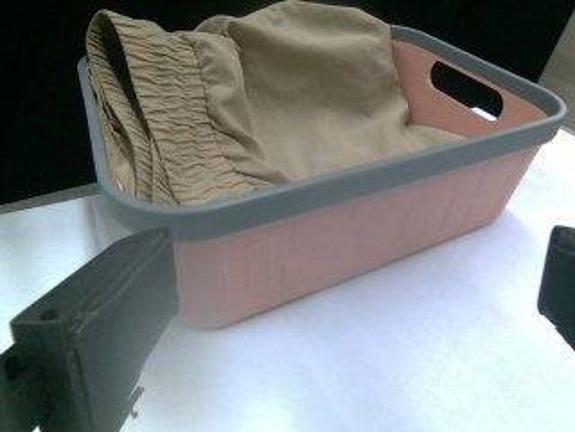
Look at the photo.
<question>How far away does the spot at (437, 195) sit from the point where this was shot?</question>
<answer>0.209 m</answer>
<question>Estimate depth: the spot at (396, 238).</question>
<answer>0.222 m</answer>
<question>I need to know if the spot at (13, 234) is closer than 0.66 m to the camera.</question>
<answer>Yes</answer>
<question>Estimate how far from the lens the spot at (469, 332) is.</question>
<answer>0.209 m</answer>
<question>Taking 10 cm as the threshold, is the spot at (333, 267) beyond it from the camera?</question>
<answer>Yes</answer>
